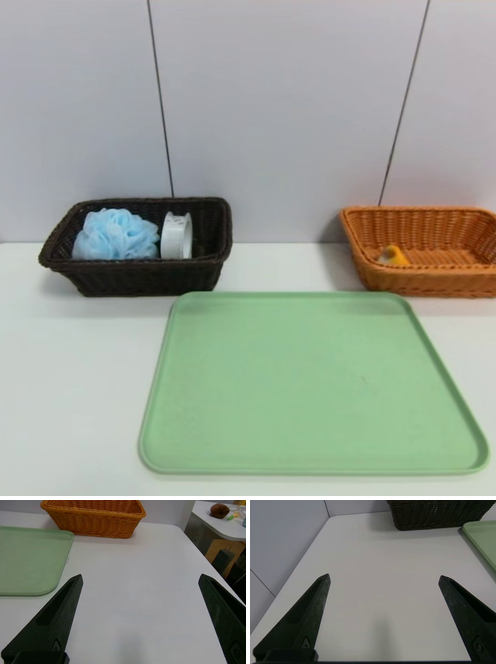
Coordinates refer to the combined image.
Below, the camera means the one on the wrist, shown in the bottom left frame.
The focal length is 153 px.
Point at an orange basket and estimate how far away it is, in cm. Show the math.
Location: (95, 521)
Edges: (52, 519), (141, 519)
Span in pixels = 141 - 52 = 89 px
Physical span ≈ 25.3 cm
Depth = focal length * physical span / span in pixels = 153 * 25.3 / 89 = 43.5 cm
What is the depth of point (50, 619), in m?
0.08
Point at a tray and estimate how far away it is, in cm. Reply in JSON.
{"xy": [15, 561], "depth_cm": 34.4}
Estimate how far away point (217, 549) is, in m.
1.85
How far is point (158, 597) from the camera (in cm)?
31.5
